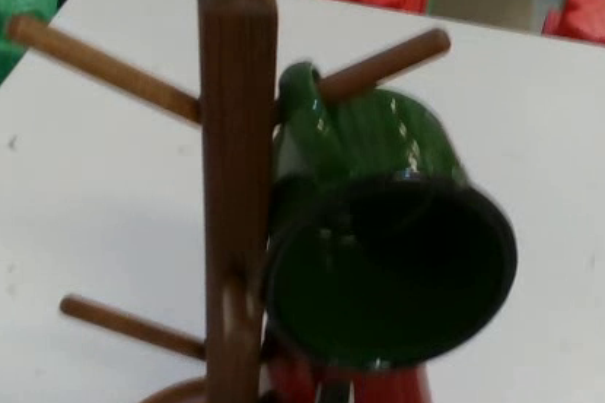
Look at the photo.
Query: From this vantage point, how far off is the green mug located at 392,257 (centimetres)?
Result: 37.1
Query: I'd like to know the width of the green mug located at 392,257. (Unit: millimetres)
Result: 81
